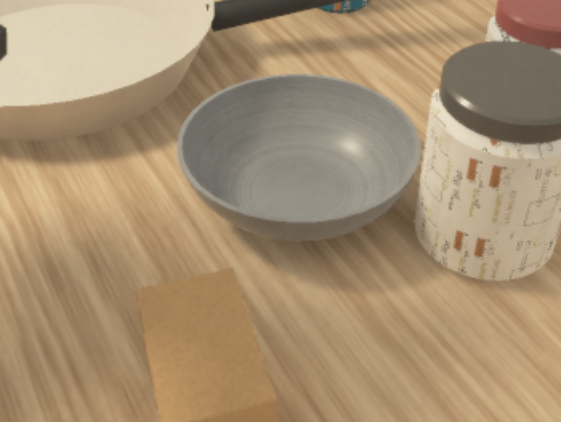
lens-to-jar @ <500, 158> distance:
38 centimetres
extra camera distance the pan @ <95, 36> compared to point <460, 249>:
21 centimetres
foreground pick, the box @ <210, 387> vs the bowl @ <298, 154>:
The box
foreground pick, point <172, 10> vs point <446, 260>:
Point <446, 260>
lens-to-point <351, 125> distance:
52 centimetres
depth of point <39, 340>:
42 centimetres
real distance the box @ <210, 387> to point <39, 340>:
14 centimetres
measured distance the pan @ <95, 36> to the jar @ <500, 158>:
39 centimetres
